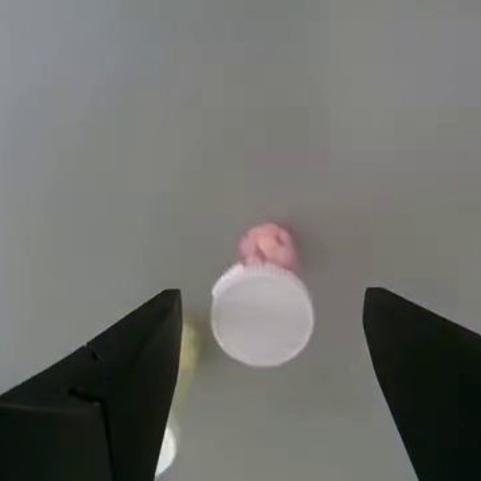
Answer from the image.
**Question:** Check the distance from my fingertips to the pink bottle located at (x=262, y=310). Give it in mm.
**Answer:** 6

